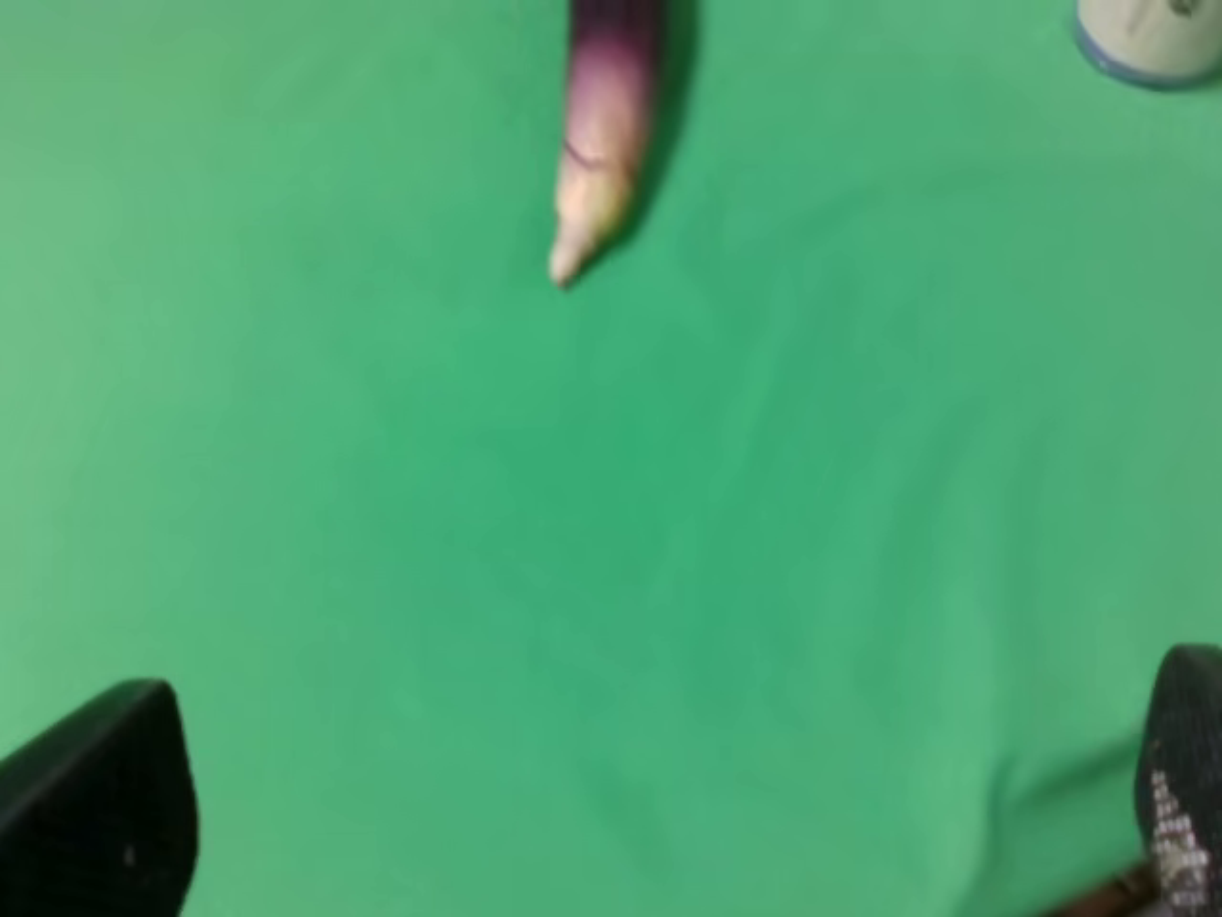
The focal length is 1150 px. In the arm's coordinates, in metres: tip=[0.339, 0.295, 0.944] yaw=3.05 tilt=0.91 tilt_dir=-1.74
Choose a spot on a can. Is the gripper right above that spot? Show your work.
Can: pixel (1152, 42)
Going straight down, the gripper lands: below the picture
Error right in the picture ~ 0.229 m
Error up in the picture ~ 0.334 m
Picture right, in the arm's axes = (cos(yaw), sin(yaw)) = (cos(3.05), sin(3.05)) = (-0.996, 0.091)
Picture up, in the arm's axes = (-sin(yaw), cos(yaw)) = (-0.091, -0.996)
Move = error right * picture right + error up * picture up = 0.229 * (-0.996, 0.091) + 0.334 * (-0.091, -0.996) = (-0.258, -0.312) m
Goal = tip + move = (0.339, 0.295) + (-0.258, -0.312) = (0.081, -0.017) m
Length of the move = sqrt((-0.258)**2 + (-0.312)**2) = 0.405 m
Lined up (within 0.02 m)? 0.405 >= 0.02, so no
